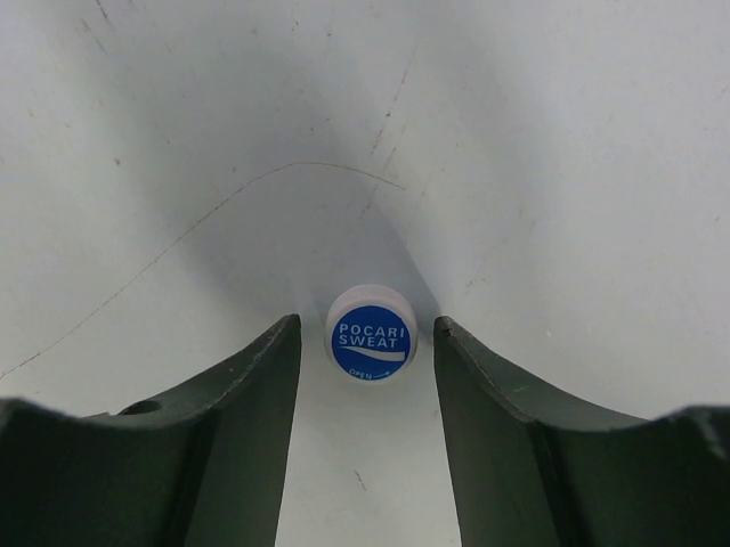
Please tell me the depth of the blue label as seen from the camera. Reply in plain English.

The estimated depth of the blue label from the camera is 135mm.

